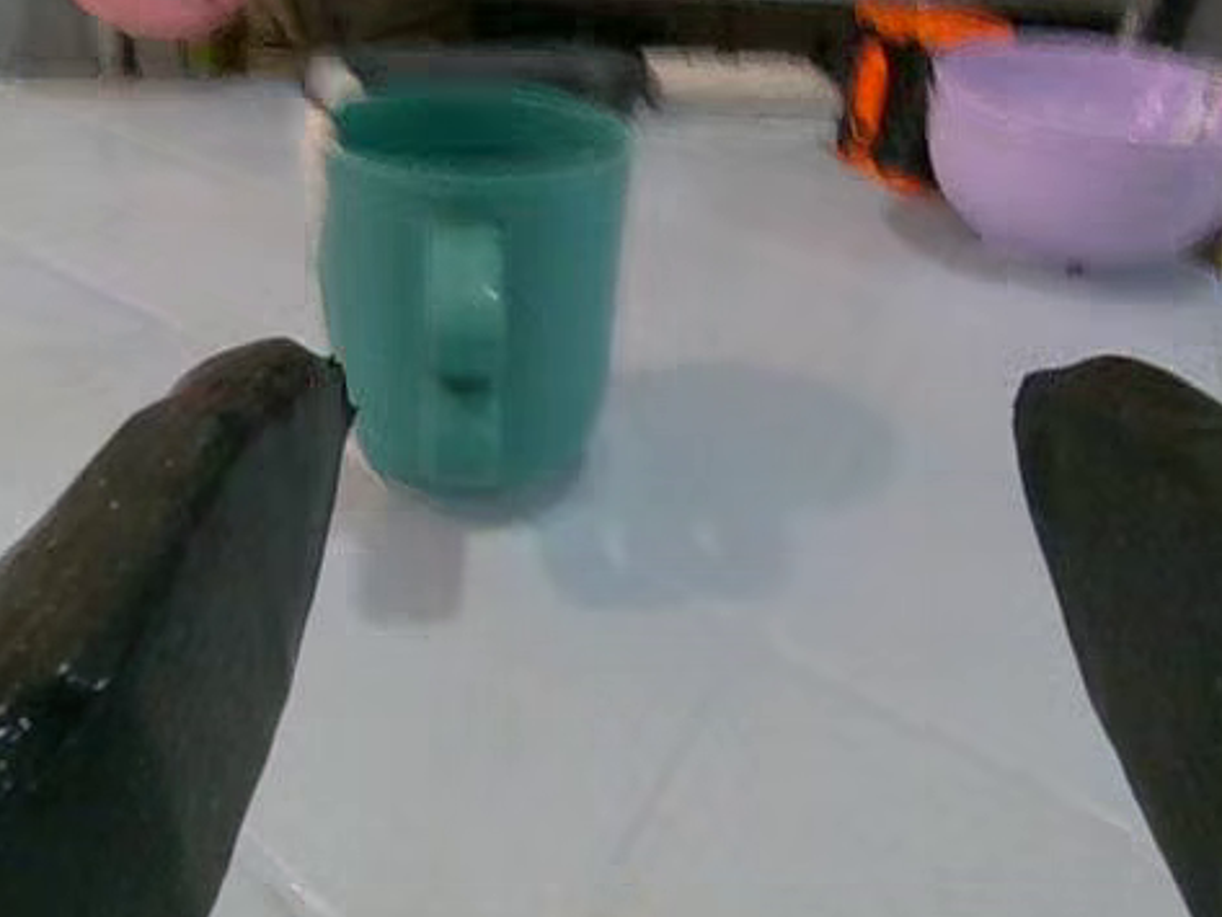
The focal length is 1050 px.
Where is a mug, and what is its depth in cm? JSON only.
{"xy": [471, 282], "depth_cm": 22.2}
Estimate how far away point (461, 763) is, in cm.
20.9
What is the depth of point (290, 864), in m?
0.19
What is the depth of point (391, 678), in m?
0.23
